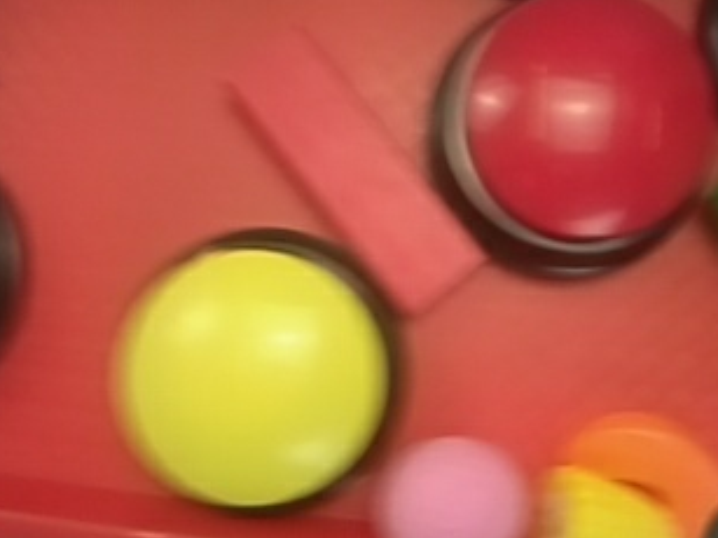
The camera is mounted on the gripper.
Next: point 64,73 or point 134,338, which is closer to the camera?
point 134,338
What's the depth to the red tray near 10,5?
0.260 m
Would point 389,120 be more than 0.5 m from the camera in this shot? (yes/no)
no
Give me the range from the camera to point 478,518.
0.213 m
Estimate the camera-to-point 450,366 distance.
0.241 m
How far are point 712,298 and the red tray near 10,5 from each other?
0.247 m
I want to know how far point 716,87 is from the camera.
0.237 m
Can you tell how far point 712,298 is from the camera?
0.241 m
